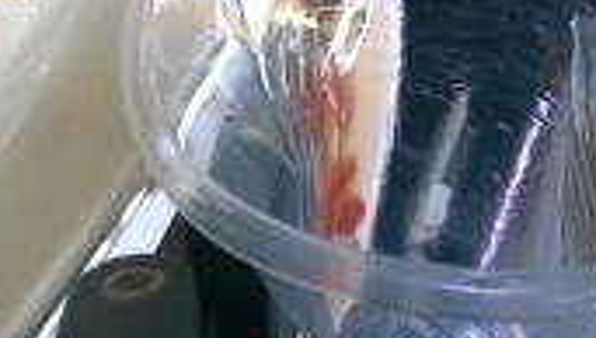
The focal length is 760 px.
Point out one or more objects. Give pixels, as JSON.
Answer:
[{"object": "cup", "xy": [541, 36]}]

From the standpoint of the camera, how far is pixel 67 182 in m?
0.130

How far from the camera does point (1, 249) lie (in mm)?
124

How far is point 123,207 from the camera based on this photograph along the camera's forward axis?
0.130m

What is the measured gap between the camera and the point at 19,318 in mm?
120

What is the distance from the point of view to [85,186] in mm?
130

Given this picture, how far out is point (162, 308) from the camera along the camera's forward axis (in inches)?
2.70

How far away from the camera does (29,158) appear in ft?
0.430
